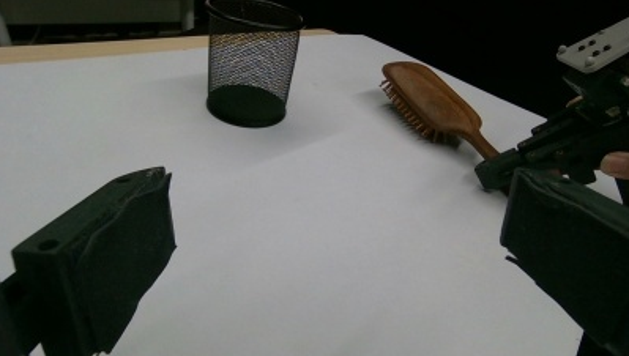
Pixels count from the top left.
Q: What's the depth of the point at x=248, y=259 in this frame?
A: I'd estimate 0.215 meters.
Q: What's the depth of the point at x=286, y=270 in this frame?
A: I'd estimate 0.215 meters.
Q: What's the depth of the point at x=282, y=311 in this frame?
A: I'd estimate 0.193 meters.
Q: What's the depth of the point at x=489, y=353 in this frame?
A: I'd estimate 0.199 meters.
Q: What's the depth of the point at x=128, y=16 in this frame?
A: I'd estimate 1.551 meters.
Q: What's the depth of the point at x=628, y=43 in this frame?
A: I'd estimate 0.244 meters.
